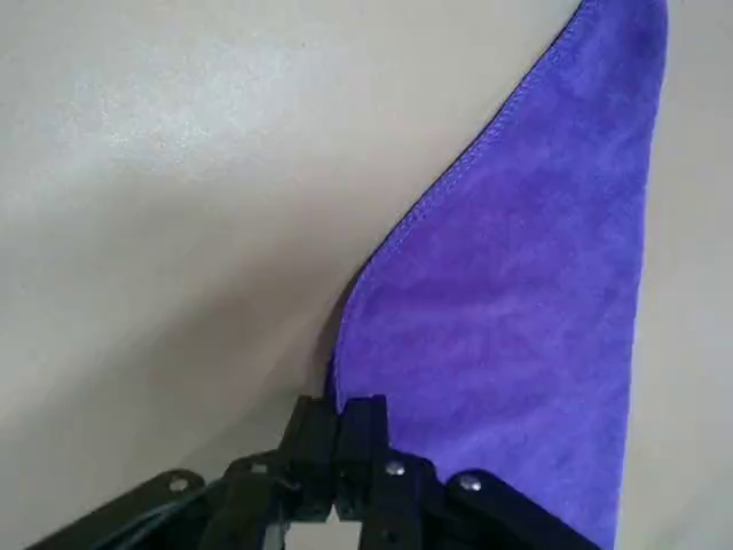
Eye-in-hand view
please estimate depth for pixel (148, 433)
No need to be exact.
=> 17 cm.
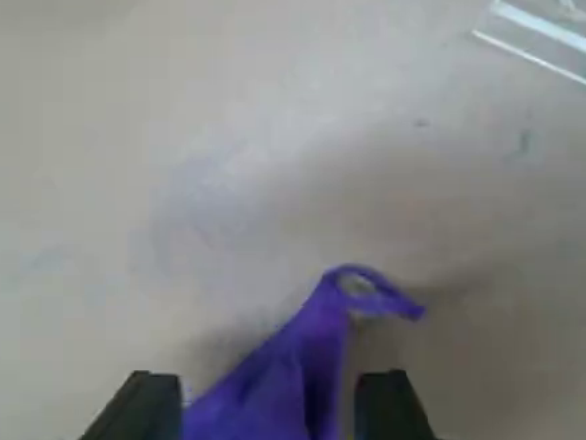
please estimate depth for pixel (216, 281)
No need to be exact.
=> 21 cm.
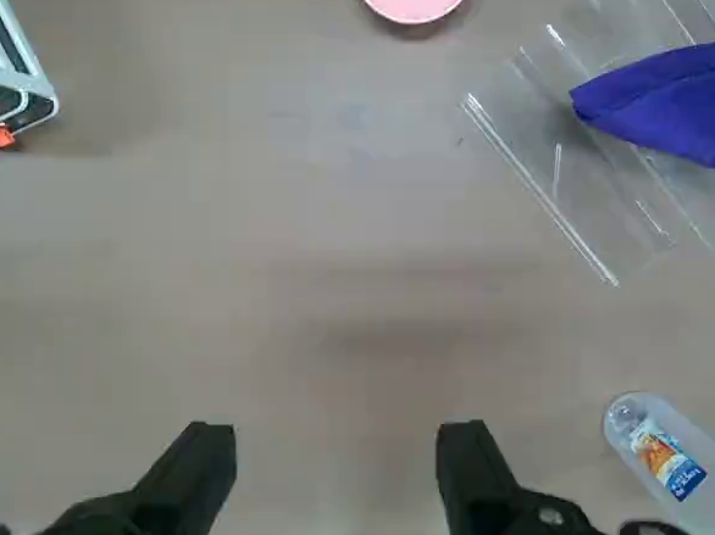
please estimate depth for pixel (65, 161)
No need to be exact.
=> 59 cm.
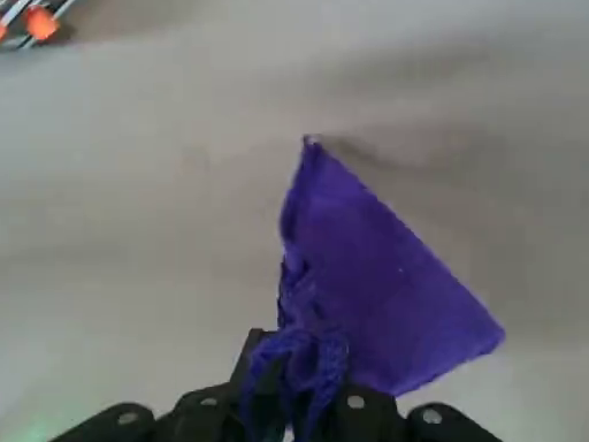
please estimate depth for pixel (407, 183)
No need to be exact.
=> 37 cm.
